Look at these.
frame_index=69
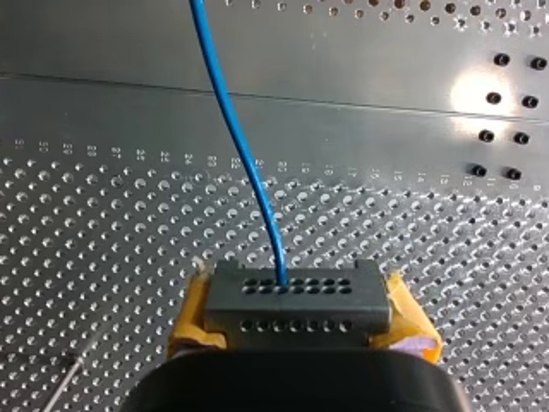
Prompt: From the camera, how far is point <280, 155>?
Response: 17.2 in, roughly.

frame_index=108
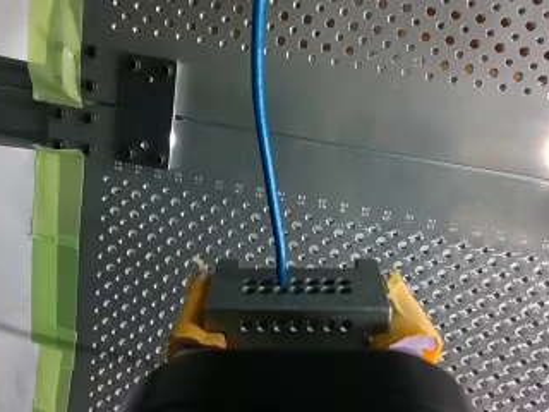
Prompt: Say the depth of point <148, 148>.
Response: Estimated at 19.2 in.

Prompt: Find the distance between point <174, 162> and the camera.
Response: Looks like 19.4 in.

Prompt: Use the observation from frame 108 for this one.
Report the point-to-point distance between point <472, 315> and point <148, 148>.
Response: About 13.4 in, straight-line.

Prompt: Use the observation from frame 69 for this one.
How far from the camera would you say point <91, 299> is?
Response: 18.8 in or so.

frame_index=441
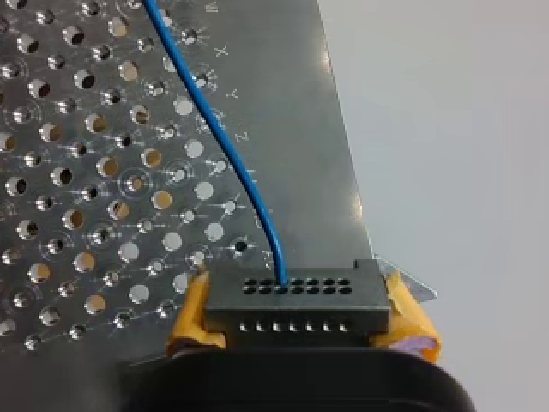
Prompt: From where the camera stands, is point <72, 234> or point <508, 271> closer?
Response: The closer one is point <72, 234>.

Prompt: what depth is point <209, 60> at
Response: It's about 9.6 in away.

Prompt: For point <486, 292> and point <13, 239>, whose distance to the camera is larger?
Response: Point <486, 292>, by depth.

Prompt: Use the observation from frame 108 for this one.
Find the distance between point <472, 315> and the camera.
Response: Approximately 18.7 in.

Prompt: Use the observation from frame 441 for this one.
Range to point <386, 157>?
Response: Roughly 10.8 in.

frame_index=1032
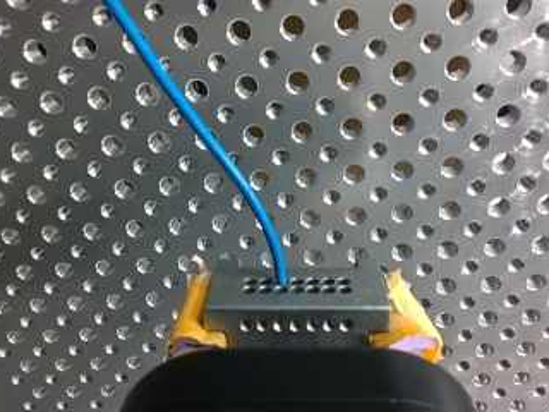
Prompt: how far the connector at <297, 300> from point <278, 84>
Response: About 4.2 in apart.

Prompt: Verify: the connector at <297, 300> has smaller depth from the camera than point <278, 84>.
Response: Yep

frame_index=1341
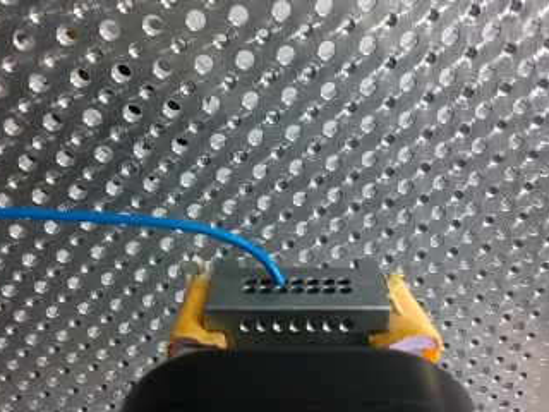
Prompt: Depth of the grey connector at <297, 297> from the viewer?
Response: About 4.9 in from the camera.

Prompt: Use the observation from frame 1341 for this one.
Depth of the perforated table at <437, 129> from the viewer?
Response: 10.9 in or so.

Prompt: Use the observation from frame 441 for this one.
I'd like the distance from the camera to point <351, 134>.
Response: It's about 10.7 in away.

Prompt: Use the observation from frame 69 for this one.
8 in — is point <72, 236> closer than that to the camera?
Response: Nope

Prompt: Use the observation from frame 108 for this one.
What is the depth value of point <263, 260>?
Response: I'd estimate 19.6 in.

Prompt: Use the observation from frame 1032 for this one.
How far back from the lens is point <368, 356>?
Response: Around 3.5 in.

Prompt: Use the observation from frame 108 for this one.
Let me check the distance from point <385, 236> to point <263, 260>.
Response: approx 4.7 in

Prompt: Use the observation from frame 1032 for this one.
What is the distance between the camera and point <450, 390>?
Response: Its depth is about 3.3 in.

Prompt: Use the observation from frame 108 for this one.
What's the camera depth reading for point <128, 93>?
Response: The depth is 18.9 in.

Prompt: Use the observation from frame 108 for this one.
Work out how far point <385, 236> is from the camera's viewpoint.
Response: It's roughly 18.6 in from the lens.

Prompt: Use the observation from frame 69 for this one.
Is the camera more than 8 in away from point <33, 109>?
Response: Yep

